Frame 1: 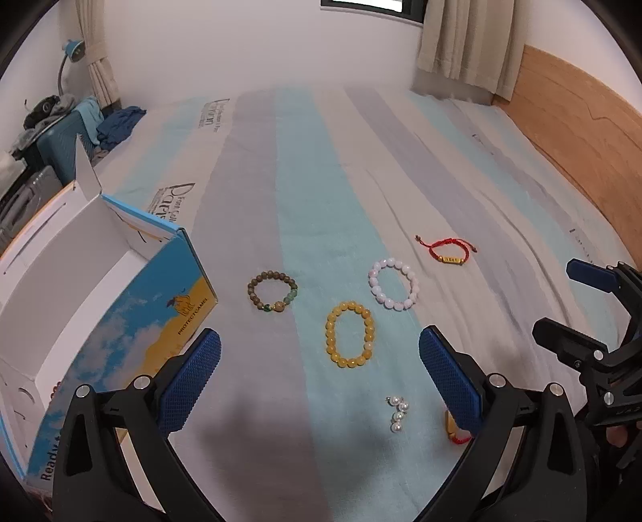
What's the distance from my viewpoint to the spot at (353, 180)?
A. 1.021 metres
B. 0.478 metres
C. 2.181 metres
B
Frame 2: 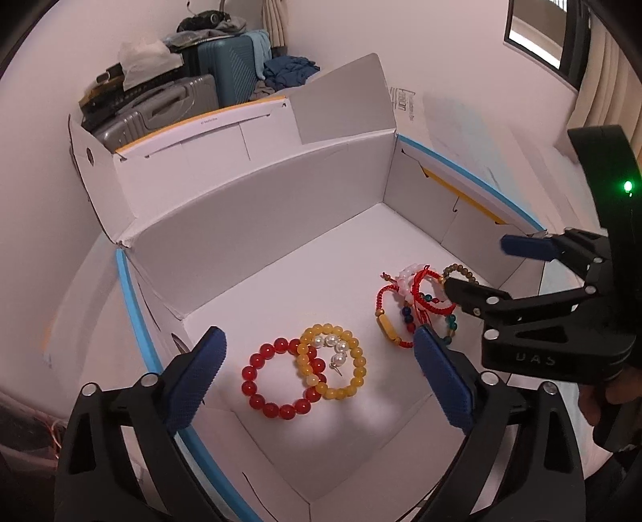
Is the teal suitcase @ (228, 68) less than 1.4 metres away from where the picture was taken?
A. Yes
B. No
A
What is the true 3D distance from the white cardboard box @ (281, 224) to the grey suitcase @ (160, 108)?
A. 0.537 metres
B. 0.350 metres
A
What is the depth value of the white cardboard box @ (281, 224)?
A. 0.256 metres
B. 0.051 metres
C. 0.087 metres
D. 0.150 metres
A
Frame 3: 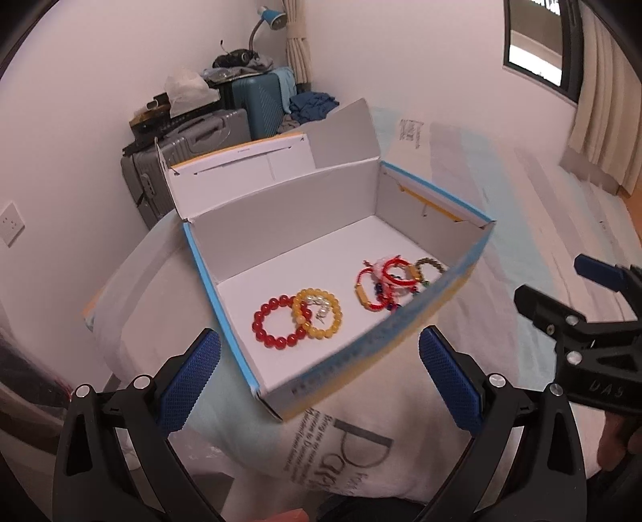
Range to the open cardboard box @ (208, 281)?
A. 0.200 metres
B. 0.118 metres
A
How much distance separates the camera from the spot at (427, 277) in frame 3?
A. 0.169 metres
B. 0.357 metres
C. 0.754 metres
B
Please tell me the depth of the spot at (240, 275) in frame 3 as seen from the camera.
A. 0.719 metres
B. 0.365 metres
B
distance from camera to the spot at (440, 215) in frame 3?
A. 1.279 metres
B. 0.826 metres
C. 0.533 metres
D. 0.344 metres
D
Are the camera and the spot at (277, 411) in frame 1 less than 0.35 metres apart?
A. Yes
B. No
A
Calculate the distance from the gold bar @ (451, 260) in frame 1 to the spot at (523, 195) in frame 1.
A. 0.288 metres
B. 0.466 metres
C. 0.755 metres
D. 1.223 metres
B
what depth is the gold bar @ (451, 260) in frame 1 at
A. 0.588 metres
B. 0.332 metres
B
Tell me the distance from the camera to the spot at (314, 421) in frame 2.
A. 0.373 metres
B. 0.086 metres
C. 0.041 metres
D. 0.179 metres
D
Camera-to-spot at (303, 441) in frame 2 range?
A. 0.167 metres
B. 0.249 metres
A
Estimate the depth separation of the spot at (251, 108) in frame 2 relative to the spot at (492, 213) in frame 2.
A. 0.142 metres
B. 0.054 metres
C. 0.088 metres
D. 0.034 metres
A
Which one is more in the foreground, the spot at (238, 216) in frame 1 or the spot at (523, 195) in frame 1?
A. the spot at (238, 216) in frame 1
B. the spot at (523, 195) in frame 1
A
